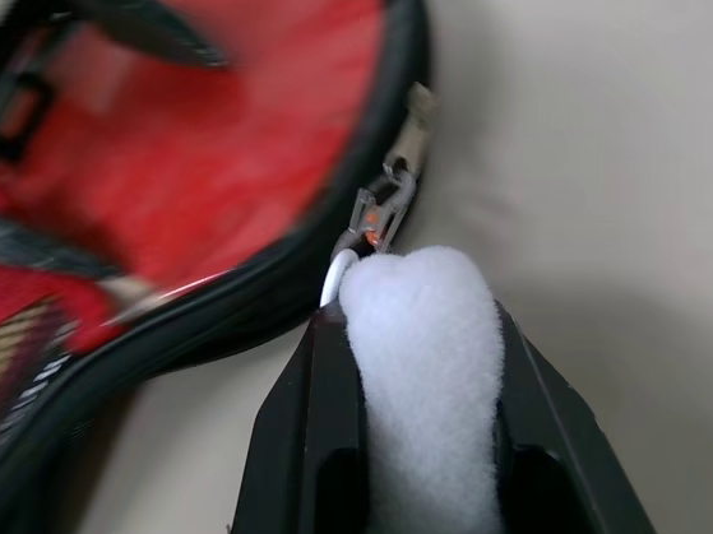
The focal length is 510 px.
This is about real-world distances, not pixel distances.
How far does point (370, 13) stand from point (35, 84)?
4.98 inches

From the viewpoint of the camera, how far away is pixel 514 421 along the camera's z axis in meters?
0.06

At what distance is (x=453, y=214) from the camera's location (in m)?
0.14

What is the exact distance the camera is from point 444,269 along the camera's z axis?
0.241 feet

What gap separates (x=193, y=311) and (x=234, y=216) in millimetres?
29

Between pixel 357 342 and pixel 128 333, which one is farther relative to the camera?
pixel 128 333

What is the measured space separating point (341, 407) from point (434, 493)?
0.049 ft

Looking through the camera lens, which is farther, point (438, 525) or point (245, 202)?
point (245, 202)

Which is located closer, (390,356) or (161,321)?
(390,356)

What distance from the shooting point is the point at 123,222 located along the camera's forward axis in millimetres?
156

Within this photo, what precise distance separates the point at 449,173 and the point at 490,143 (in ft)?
0.05

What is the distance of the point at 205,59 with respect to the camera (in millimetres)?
151

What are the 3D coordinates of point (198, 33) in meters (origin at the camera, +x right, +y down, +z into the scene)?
(-0.049, -0.072, 0.153)

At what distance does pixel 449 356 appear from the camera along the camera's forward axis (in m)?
0.07

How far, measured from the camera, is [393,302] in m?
0.07

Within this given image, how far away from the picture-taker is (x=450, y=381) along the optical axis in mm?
64

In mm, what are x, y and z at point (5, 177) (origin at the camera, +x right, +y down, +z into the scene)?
(-126, -32, 177)

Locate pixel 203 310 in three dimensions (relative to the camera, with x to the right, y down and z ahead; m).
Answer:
(-0.038, 0.011, 0.125)

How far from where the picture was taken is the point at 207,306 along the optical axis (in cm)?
12.5

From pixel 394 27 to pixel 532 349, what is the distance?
0.359 feet
